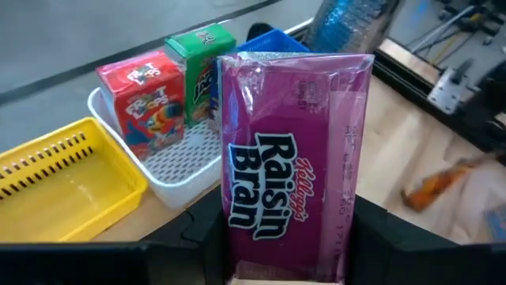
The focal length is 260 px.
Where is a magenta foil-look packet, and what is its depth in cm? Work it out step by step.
Position in the image: (294, 96)
Opposite edges: (223, 165), (357, 168)
Size in the image = √((357 − 223)² + (168 − 165)²) = 134 px
Real size ≈ 3.7 cm
Depth = focal length × real size ÷ size in the image = 260 × 3.7 ÷ 134 = 7.2 cm
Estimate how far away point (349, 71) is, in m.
0.07
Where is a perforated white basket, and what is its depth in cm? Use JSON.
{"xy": [182, 170], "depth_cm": 32.9}
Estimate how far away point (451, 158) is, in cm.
45.7
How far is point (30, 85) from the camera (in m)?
1.34
